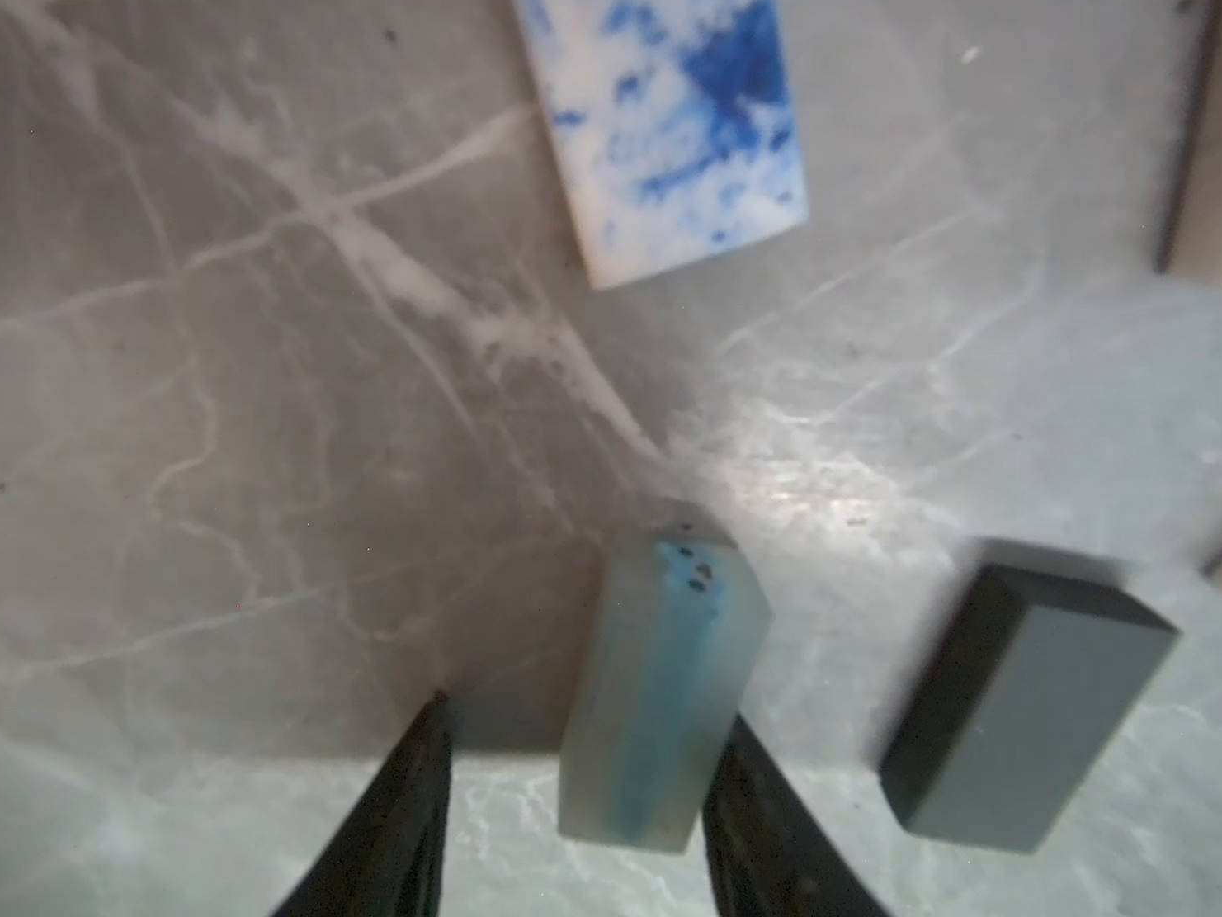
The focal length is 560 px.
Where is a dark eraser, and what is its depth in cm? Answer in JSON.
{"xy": [1052, 650], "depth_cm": 8.0}
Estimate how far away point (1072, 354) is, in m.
0.075
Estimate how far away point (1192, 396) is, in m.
0.077
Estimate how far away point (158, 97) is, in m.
0.064
